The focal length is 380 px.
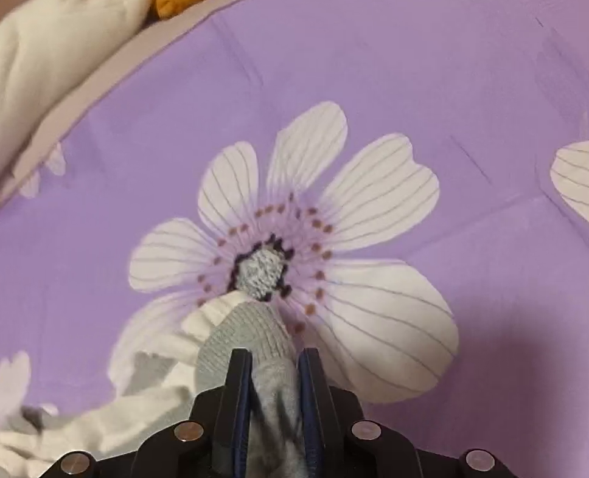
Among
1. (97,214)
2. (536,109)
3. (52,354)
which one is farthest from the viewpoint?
(97,214)

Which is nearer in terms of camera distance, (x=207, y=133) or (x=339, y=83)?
(x=339, y=83)

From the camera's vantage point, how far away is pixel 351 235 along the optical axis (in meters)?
0.211

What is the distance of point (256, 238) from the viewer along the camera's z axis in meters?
0.239

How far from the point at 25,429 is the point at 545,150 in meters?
0.412

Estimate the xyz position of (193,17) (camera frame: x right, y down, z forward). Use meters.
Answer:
(-0.108, -0.248, 0.356)

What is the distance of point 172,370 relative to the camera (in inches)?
6.80

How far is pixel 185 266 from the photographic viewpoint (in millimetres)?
251

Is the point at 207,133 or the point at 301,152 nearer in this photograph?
the point at 301,152

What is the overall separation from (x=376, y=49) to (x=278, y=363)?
0.267m

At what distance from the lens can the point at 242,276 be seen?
0.745 feet

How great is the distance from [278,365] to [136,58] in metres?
0.402

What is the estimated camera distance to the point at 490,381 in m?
0.139

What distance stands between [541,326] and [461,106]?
0.155 metres

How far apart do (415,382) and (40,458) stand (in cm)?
25.2

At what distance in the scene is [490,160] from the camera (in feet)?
0.655

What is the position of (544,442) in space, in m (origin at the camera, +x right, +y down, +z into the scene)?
(0.106, 0.082, 0.114)

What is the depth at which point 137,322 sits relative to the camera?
24.2cm

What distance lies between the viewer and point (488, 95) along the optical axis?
22.3cm

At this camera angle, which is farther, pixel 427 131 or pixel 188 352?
pixel 427 131

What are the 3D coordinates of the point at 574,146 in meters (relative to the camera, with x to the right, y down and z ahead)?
(0.174, -0.061, 0.181)

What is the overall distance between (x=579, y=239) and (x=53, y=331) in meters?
0.388

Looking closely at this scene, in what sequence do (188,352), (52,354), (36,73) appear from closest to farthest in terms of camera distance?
(188,352) → (52,354) → (36,73)
